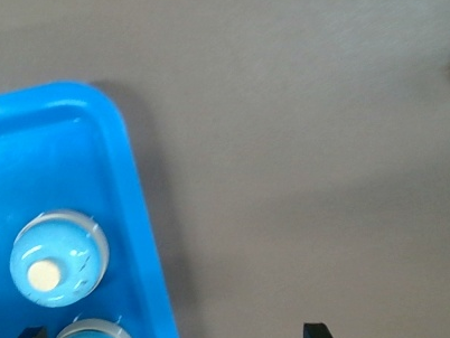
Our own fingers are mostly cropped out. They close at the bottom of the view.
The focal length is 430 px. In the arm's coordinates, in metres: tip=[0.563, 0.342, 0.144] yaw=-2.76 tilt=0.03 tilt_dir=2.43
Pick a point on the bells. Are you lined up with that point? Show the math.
Bells: pixel (59, 259)
Where the gripper would land: (184, 229)
Gap right in the image ~ -0.077 m
Gap up in the image ~ -0.006 m
Image right, in the arm's axes = (cos(yaw), sin(yaw)) = (cos(-2.76), sin(-2.76)) = (-0.928, -0.372)
Image up, in the arm's axes = (-sin(yaw), cos(yaw)) = (0.372, -0.928)
Move = gap right * image right + gap up * image up = -0.077 * (-0.928, -0.372) + (-0.006) * (0.372, -0.928) = (0.069, 0.034) m
Target = tip + move = (0.563, 0.342) + (0.069, 0.034) = (0.632, 0.376) m
Distance to move = sqrt(0.069**2 + 0.034**2) = 0.077 m
Lined up (within 0.02 m)? 0.077 >= 0.02, so no
